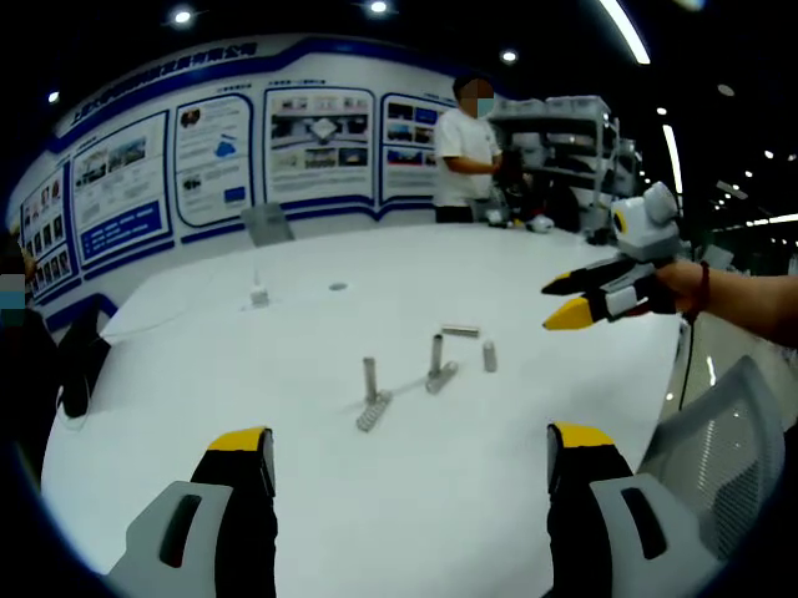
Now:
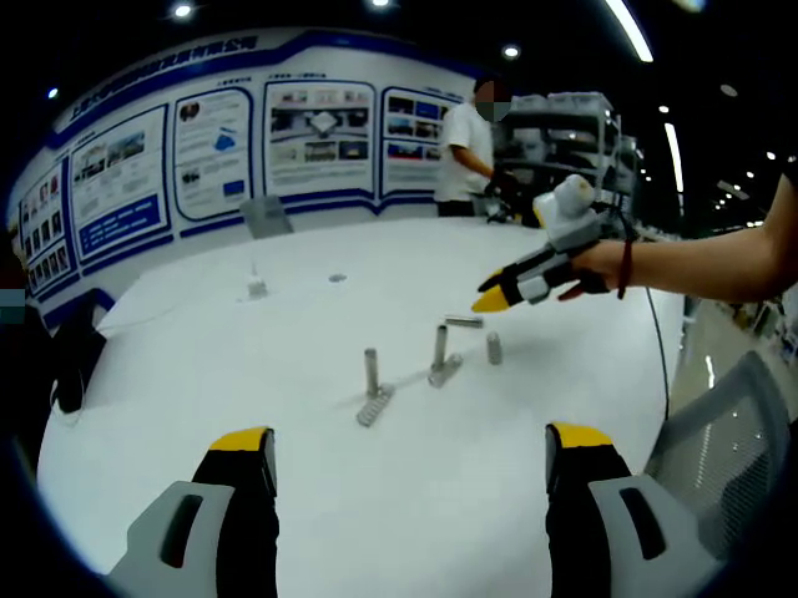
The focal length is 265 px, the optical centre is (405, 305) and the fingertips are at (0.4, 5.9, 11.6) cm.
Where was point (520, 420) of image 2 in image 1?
[515, 425]
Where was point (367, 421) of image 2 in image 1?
[366, 427]
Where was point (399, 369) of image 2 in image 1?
[397, 376]
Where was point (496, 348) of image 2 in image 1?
[492, 356]
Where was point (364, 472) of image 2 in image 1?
[363, 475]
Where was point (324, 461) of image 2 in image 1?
[325, 464]
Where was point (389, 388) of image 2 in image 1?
[387, 394]
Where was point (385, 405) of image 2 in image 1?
[383, 411]
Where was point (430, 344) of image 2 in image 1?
[427, 352]
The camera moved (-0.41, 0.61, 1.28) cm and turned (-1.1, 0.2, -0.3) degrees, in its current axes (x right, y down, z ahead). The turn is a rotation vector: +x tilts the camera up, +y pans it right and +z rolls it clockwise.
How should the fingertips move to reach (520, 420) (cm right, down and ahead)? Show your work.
Same point in image 1: (515, 425)
Lens distortion: too large to triangulate
Depth by eye: about 23.5 cm
Right of the camera: about 11.8 cm
Down from the camera: about 11.9 cm
From the fingertips = (right, down, depth) - fingertips = (11.8, 11.9, 23.5) - (0.4, 5.9, 11.6) = (11.4, 6.0, 11.9) cm
Between the fingers? no
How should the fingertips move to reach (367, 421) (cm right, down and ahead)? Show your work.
Same point in image 1: (366, 427)
Lens distortion: small
Corrected for the turn = (366, 427) rotated by (1.1, -0.2, 0.3) degrees = (365, 421)
Disparity in x = 365 - 367 = -2 px, too small to triangulate
Depth by eye: about 23.4 cm
Right of the camera: about -3.6 cm
Down from the camera: about 11.2 cm
From the fingertips = (right, down, depth) - fingertips = (-3.6, 11.2, 23.4) - (0.4, 5.9, 11.6) = (-4.0, 5.3, 11.8) cm
Between the fingers? no
